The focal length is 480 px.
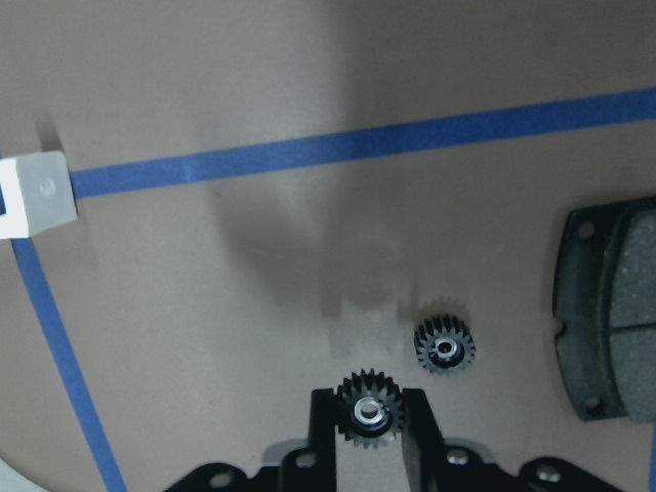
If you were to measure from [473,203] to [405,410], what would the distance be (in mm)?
74

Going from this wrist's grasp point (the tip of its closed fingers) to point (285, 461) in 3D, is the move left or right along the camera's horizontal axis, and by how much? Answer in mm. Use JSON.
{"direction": "left", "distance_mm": 23}

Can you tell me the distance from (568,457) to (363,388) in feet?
0.38

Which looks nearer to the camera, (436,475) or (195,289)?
(436,475)

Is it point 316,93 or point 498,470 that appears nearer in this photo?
point 498,470

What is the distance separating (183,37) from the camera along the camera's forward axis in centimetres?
15.2

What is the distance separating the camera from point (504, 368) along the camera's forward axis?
0.19m

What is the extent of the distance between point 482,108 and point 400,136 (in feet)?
0.09

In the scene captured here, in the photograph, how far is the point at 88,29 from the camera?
0.15 metres

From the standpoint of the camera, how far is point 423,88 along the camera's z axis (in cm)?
15.4

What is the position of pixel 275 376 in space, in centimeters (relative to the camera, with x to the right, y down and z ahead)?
(-2.3, 5.3, 19.4)

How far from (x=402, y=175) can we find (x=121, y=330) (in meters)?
0.13

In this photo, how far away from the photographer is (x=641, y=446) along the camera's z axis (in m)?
0.20

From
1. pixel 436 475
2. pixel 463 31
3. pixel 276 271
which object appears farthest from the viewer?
pixel 276 271

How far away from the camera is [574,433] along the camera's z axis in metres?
0.20

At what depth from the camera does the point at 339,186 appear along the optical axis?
0.17 m

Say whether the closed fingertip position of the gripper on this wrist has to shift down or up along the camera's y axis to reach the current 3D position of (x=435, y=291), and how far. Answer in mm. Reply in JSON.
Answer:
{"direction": "up", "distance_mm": 41}

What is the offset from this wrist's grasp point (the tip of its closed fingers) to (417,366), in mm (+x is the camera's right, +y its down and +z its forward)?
(22, -10, 30)

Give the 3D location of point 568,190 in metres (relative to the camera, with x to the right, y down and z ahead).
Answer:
(0.081, -0.020, 0.163)

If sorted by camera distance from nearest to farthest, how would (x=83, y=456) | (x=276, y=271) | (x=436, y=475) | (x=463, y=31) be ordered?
1. (x=436, y=475)
2. (x=463, y=31)
3. (x=276, y=271)
4. (x=83, y=456)

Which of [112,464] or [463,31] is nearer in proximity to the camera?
[463,31]

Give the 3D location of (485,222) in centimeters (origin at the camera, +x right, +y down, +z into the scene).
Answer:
(5.5, -0.9, 16.8)

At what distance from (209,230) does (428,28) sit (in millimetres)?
100

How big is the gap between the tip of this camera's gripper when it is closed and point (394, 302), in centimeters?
4.3

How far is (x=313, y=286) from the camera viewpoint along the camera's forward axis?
7.08 inches

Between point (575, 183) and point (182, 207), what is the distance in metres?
0.14

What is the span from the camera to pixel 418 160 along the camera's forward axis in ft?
0.53
